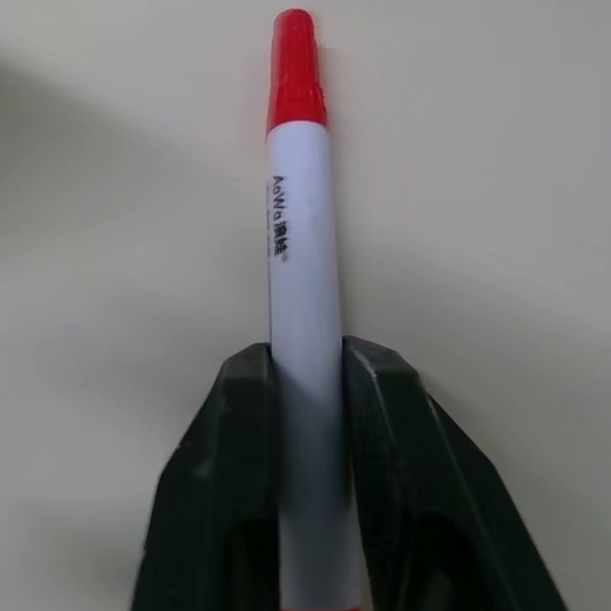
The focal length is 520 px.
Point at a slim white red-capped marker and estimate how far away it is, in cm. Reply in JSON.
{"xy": [320, 540], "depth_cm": 8.3}
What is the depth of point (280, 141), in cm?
10.5
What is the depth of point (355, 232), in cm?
10.7
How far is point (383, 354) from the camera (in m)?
0.08
